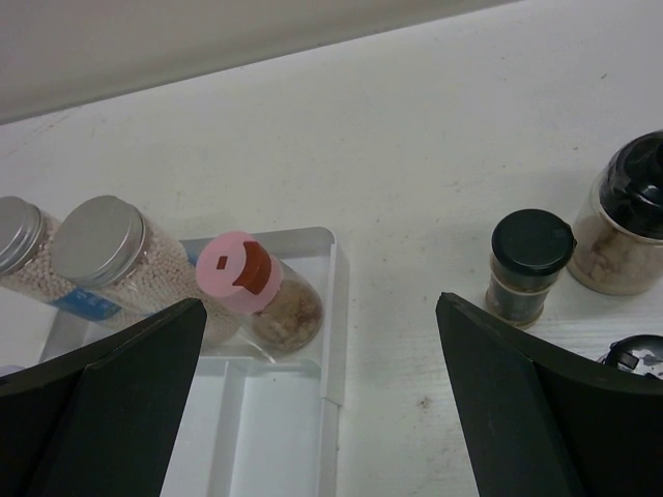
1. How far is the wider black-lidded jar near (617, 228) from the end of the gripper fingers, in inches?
7.3 inches
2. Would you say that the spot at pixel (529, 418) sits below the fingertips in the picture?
yep
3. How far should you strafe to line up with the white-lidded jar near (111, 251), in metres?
0.122 metres to the left
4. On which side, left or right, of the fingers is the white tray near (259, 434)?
left
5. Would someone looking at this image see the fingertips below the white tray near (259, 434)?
nope
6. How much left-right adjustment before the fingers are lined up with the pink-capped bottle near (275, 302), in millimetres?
34 millimetres to the left
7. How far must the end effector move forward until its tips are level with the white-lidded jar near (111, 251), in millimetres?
69 millimetres
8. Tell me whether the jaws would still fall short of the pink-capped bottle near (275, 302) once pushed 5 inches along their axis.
nope
